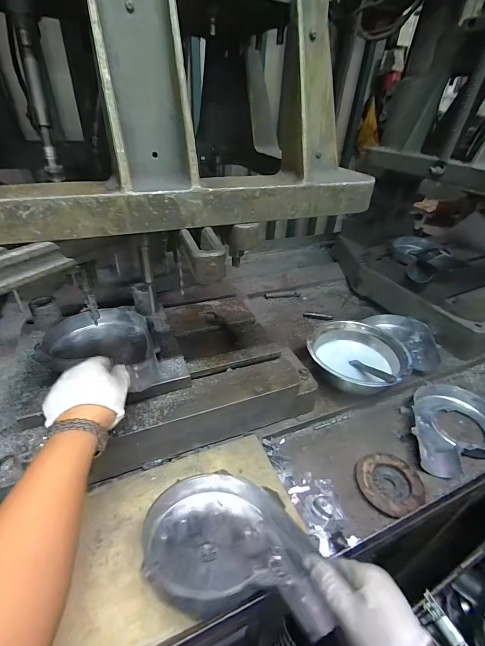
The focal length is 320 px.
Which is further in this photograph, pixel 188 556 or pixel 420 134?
pixel 420 134

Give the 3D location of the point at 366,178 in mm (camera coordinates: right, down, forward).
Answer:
(143, -167, 367)

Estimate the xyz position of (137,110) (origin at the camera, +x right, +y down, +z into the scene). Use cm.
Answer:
(-9.3, -18.9, 28.3)

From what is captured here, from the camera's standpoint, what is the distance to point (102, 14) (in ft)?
0.819

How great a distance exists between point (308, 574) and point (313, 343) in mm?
391

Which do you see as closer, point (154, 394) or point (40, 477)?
point (40, 477)

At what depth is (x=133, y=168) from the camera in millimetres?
293

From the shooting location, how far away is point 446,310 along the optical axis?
0.755m

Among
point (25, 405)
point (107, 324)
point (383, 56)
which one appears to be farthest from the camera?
point (383, 56)

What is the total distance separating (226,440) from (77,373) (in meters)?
0.243

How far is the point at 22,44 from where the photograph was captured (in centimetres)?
26.6

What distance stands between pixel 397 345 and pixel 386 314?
233 millimetres

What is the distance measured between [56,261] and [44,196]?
5.3cm

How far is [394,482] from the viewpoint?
0.486 metres

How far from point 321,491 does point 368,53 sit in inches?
63.77

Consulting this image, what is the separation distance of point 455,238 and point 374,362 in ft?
2.471

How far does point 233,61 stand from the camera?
1.557 feet

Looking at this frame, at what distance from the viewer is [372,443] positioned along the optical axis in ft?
1.801

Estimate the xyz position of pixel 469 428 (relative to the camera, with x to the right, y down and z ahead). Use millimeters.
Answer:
(419, 195, 586)

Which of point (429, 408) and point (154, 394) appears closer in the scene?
point (154, 394)

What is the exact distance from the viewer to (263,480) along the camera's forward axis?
0.434 meters

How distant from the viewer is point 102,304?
2.403ft

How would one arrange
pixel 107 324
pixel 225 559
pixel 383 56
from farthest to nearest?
1. pixel 383 56
2. pixel 107 324
3. pixel 225 559
